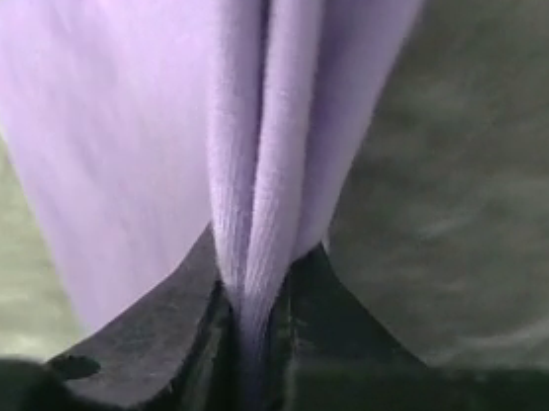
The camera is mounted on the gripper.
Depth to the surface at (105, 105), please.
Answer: 270 mm
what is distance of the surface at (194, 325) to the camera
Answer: 91 mm
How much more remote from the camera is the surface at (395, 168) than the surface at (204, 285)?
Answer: 108 mm
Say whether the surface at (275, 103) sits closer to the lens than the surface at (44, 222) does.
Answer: yes
